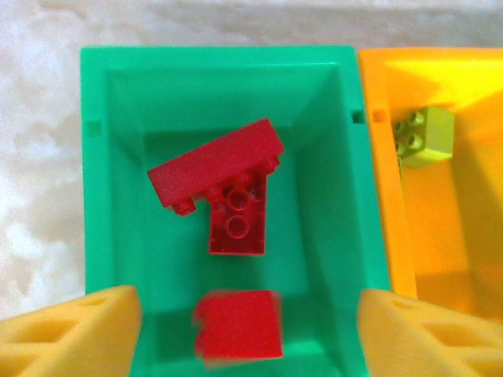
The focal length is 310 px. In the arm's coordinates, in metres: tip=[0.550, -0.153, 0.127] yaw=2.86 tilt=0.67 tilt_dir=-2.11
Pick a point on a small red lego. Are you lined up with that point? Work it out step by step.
Small red lego: pixel (240, 331)
Spot straight below the gripper: (216, 275)
Gap right in the image ≈ 0.009 m
Gap up in the image ≈ -0.023 m
Image right, in the arm's axes = (cos(yaw), sin(yaw)) = (cos(2.86), sin(2.86)) = (-0.961, 0.278)
Image up, in the arm's axes = (-sin(yaw), cos(yaw)) = (-0.278, -0.961)
Move = gap right · image right + gap up · image up = 0.009 · (-0.961, 0.278) + (-0.023) · (-0.278, -0.961) = (-0.002, 0.025) m
New position = tip + move = (0.550, -0.153) + (-0.002, 0.025) = (0.548, -0.128) m
Distance to move = √((-0.002)² + 0.025²) = 0.025 m
Lined up (within 0.02 m)? 0.025 ≥ 0.02, so no
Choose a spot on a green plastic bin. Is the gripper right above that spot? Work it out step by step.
Green plastic bin: pixel (156, 102)
Spot straight below the gripper: (216, 275)
Gap right in the image ≈ -0.037 m
Gap up in the image ≈ 0.087 m
Image right, in the arm's axes = (cos(yaw), sin(yaw)) = (cos(2.86), sin(2.86)) = (-0.961, 0.278)
Image up, in the arm's axes = (-sin(yaw), cos(yaw)) = (-0.278, -0.961)
Move = gap right · image right + gap up · image up = -0.037 · (-0.961, 0.278) + 0.087 · (-0.278, -0.961) = (0.011, -0.094) m
New position = tip + move = (0.550, -0.153) + (0.011, -0.094) = (0.561, -0.247) m
Distance to move = √(0.011² + (-0.094)²) = 0.095 m
Lined up (within 0.02 m)? 0.095 ≥ 0.02, so no
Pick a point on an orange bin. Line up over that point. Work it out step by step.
Orange bin: pixel (442, 211)
Spot straight below the gripper: (216, 275)
Gap right in the image ≈ 0.162 m
Gap up in the image ≈ 0.045 m
Image right, in the arm's axes = (cos(yaw), sin(yaw)) = (cos(2.86), sin(2.86)) = (-0.961, 0.278)
Image up, in the arm's axes = (-sin(yaw), cos(yaw)) = (-0.278, -0.961)
Move = gap right · image right + gap up · image up = 0.162 · (-0.961, 0.278) + 0.045 · (-0.278, -0.961) = (-0.168, 0.002) m
New position = tip + move = (0.550, -0.153) + (-0.168, 0.002) = (0.382, -0.151) m
Distance to move = √((-0.168)² + 0.002²) = 0.168 m
Lined up before moving (within 0.02 m)? 0.168 ≥ 0.02, so no
